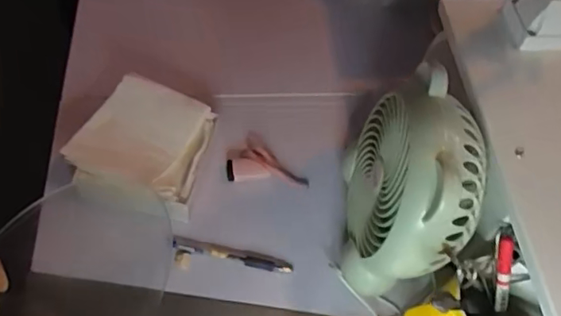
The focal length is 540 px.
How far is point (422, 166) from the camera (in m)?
0.480
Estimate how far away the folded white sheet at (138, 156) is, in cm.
62.6
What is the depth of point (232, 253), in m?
0.571
